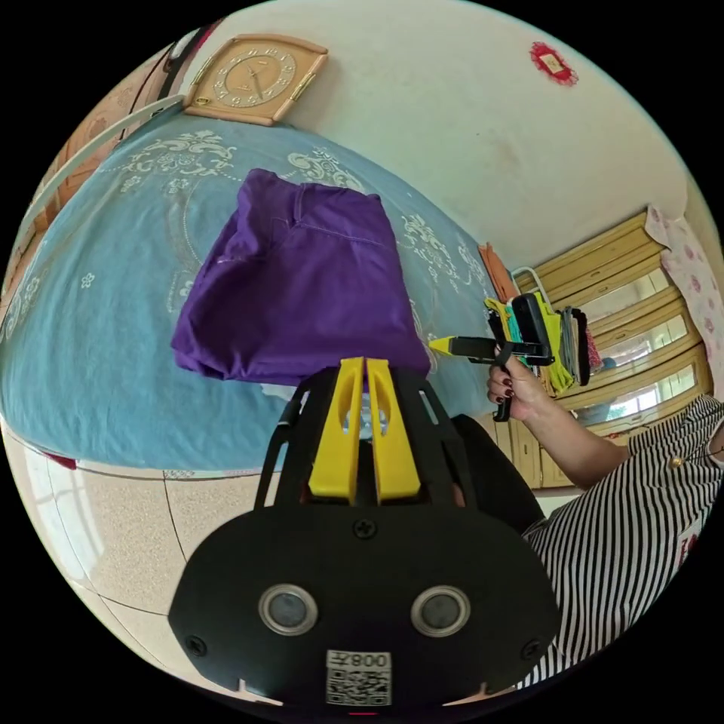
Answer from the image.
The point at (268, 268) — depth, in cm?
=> roughly 29.7 cm
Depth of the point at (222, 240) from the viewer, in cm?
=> roughly 25.8 cm
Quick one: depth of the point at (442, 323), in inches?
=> roughly 24.1 in
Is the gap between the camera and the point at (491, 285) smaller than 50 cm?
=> no
